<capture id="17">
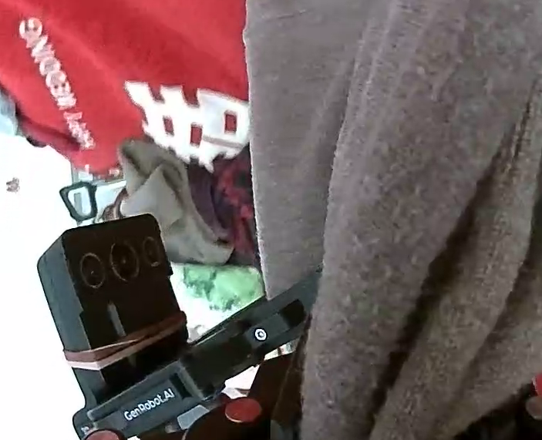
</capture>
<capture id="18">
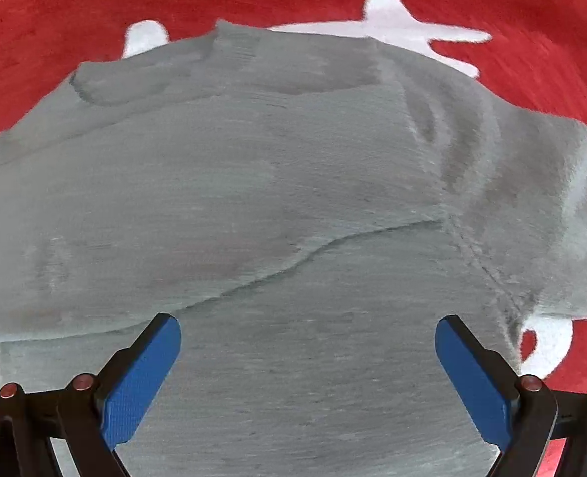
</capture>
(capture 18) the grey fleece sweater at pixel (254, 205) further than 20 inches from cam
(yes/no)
No.
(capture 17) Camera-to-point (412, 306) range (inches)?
Roughly 3.0 inches.
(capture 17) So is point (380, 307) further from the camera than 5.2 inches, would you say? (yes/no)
No.
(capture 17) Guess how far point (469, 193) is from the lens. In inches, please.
Roughly 2.7 inches.
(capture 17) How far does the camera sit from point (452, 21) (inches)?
Roughly 2.5 inches.
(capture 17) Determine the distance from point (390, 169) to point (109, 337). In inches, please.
Roughly 7.2 inches.
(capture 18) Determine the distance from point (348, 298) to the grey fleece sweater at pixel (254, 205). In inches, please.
Roughly 2.6 inches.
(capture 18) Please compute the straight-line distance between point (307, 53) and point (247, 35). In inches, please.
Roughly 1.7 inches.
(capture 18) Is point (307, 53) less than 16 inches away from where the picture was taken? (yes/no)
Yes.
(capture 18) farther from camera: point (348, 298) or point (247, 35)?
Point (247, 35).
